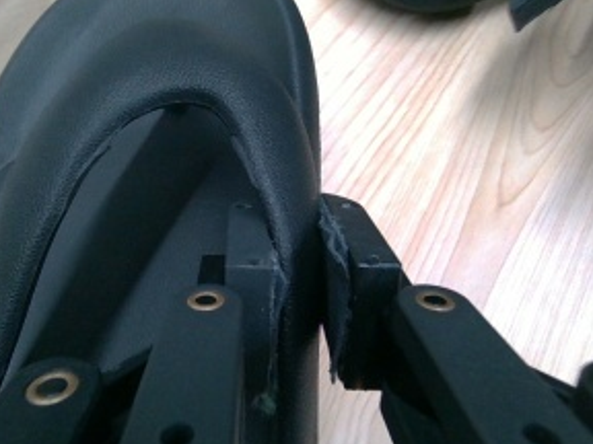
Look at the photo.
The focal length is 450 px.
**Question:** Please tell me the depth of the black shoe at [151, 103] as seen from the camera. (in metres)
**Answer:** 0.088 meters

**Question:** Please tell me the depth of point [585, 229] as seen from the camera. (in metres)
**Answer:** 0.206 meters

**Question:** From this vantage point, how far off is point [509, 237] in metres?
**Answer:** 0.197 meters

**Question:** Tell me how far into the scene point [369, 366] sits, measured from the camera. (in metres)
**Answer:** 0.083 meters

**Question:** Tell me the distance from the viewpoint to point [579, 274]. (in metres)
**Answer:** 0.198 meters

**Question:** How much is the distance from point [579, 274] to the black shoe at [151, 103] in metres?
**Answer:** 0.188 meters

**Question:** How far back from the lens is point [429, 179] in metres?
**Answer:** 0.198 meters

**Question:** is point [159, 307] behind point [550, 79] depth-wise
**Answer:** no

